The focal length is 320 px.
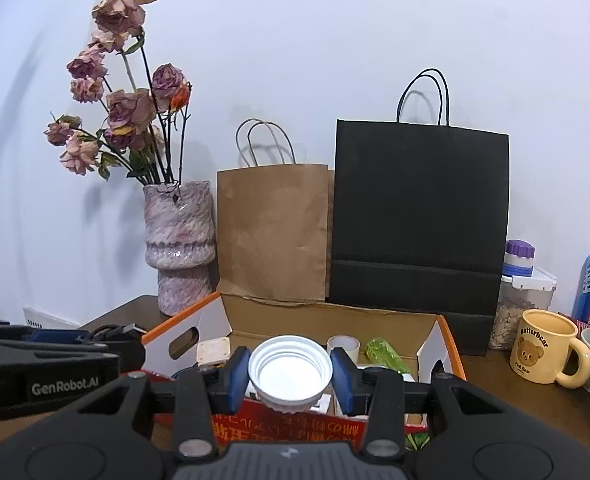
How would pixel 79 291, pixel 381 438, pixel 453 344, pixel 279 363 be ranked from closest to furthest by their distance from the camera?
pixel 381 438 < pixel 279 363 < pixel 453 344 < pixel 79 291

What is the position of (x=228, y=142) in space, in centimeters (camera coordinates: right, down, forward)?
(-12.9, -19.3, 59.6)

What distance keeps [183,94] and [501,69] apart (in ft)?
1.770

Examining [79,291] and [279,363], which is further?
[79,291]

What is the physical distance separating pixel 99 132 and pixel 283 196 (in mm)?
384

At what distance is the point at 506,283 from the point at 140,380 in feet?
1.561

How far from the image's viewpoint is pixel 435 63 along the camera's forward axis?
47.0 cm

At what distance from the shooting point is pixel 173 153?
63.0 centimetres

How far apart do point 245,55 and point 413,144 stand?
0.380 metres

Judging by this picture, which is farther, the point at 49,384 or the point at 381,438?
the point at 49,384

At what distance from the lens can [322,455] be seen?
0.050m

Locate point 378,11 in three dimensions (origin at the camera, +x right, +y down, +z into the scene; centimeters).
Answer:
(15.7, -44.0, 47.5)

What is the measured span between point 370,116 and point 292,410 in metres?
0.510

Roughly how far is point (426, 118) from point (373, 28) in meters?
0.198

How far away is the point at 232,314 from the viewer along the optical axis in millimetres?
482

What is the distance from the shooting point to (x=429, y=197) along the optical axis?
0.412 m

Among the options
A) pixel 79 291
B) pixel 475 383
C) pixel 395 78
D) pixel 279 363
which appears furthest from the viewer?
pixel 79 291

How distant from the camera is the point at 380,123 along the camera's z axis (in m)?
0.422

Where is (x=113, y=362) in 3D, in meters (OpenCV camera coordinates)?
(-0.081, 0.052, 0.117)

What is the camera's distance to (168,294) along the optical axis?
0.548 m

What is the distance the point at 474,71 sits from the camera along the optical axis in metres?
0.452

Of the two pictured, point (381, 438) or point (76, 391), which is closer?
point (381, 438)

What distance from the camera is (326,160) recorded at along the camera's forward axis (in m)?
0.553
